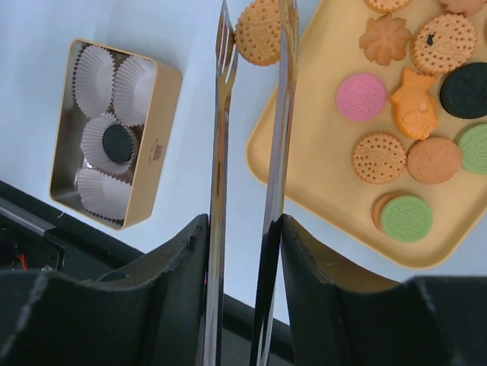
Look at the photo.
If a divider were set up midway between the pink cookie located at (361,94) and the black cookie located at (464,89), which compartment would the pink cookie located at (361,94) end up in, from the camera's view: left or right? Left
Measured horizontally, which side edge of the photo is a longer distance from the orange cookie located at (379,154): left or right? Left
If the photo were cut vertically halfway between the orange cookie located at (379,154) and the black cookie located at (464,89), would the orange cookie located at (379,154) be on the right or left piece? Left
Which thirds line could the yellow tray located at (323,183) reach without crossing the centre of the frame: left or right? Right
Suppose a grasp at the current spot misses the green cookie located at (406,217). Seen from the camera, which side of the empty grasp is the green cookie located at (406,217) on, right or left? Right
